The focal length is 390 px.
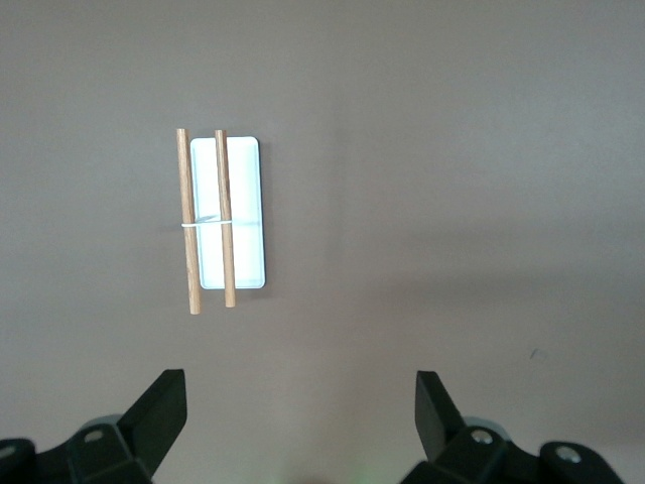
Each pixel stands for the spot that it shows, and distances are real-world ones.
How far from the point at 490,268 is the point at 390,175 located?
8.73 inches

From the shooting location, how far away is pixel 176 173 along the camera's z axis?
2.047 feet

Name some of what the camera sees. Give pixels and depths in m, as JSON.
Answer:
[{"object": "rack", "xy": [206, 223], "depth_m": 0.513}]

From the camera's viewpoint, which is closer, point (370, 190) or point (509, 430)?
point (370, 190)

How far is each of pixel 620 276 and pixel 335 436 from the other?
1.785 feet

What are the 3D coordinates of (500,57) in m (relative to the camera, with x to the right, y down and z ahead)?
(0.264, -0.285, 0.586)

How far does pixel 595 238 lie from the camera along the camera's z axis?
0.621m

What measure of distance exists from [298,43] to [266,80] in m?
0.073

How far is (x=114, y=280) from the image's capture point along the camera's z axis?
25.66 inches

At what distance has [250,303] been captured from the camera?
0.651 m

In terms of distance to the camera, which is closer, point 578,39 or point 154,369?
point 578,39

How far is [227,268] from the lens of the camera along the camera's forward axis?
1.803 ft

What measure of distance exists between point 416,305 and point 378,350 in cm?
10.0

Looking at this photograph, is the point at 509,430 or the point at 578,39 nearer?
the point at 578,39

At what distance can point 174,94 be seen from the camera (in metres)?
0.606

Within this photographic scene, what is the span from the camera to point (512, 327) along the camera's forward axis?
0.645 m

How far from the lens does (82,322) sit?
26.13 inches

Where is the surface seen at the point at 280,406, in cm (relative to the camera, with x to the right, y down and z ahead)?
(-7.8, 27.8, 67.6)
